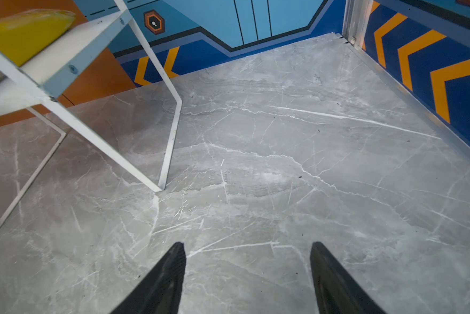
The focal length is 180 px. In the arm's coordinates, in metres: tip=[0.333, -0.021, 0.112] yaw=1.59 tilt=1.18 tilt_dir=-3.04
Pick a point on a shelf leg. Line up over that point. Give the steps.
Shelf leg: at (52, 105)
Where the gripper would land: (273, 280)
Gap right in the image ≈ -0.157 m
Gap up in the image ≈ 0.096 m
Image right, in the arm's axes = (cos(yaw), sin(yaw)) = (cos(1.59), sin(1.59)) = (-0.019, 1.000)
Image up, in the arm's axes = (-sin(yaw), cos(yaw)) = (-1.000, -0.019)
Move = gap right × image right + gap up × image up = -0.157 × (-0.019, 1.000) + 0.096 × (-1.000, -0.019) = (-0.093, -0.159) m
New position = tip + move = (0.333, -0.021) + (-0.093, -0.159) = (0.240, -0.180) m
Distance to move = √((-0.093)² + (-0.159)²) = 0.184 m
Lined up to begin with (within 0.02 m)? 0.184 ≥ 0.02, so no
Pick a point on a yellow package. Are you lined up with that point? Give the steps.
Yellow package: at (40, 30)
Where the gripper would land: (273, 280)
Gap right in the image ≈ -0.248 m
Gap up in the image ≈ 0.219 m
Image right, in the arm's axes = (cos(yaw), sin(yaw)) = (cos(1.59), sin(1.59)) = (-0.019, 1.000)
Image up, in the arm's axes = (-sin(yaw), cos(yaw)) = (-1.000, -0.019)
Move = gap right × image right + gap up × image up = -0.248 × (-0.019, 1.000) + 0.219 × (-1.000, -0.019) = (-0.214, -0.252) m
New position = tip + move = (0.333, -0.021) + (-0.214, -0.252) = (0.119, -0.273) m
Distance to move = √((-0.214)² + (-0.252)²) = 0.331 m
Lined up (within 0.02 m)? 0.331 ≥ 0.02, so no
